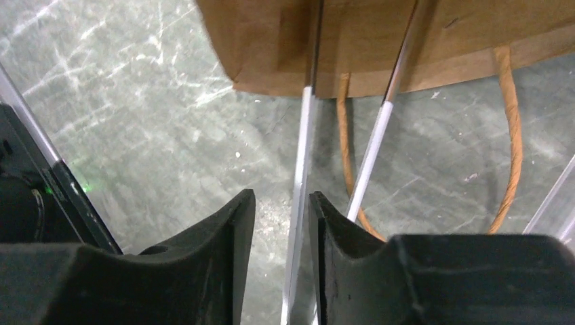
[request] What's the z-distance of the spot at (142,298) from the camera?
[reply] 5.0 cm.
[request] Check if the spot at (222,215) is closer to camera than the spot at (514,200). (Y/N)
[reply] Y.
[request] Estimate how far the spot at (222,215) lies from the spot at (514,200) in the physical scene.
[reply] 14.2 cm.
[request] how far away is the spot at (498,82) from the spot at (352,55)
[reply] 7.6 cm.
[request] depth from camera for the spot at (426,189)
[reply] 15.8 cm.
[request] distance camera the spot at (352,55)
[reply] 16.8 cm.
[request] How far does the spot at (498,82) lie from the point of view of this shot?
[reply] 15.0 cm.
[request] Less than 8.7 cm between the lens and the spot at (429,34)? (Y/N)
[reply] N.
